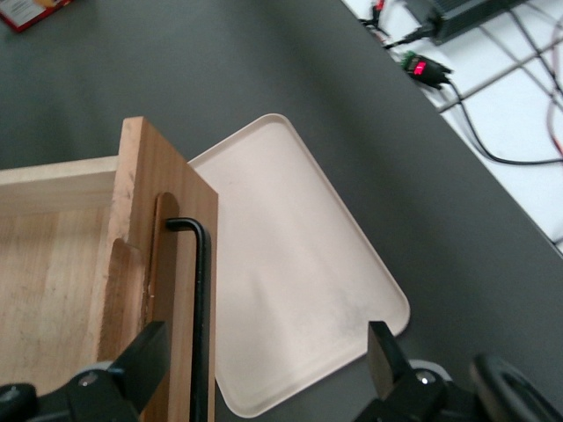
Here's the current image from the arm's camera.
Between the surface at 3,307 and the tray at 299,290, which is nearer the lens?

the surface at 3,307

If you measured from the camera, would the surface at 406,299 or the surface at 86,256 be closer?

the surface at 86,256

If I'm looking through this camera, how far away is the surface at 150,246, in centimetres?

19.7 cm

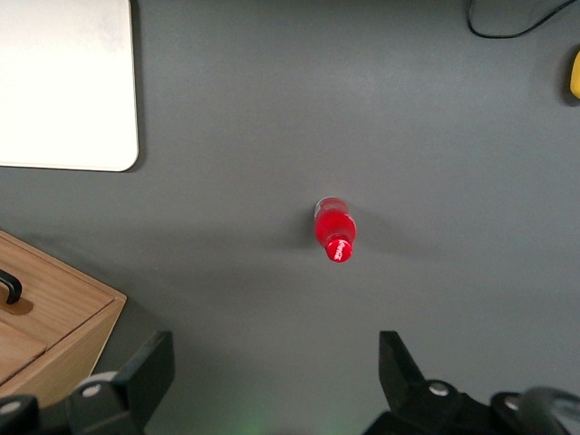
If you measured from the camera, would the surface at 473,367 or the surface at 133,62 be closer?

the surface at 133,62

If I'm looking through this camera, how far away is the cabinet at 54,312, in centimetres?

48.9 cm

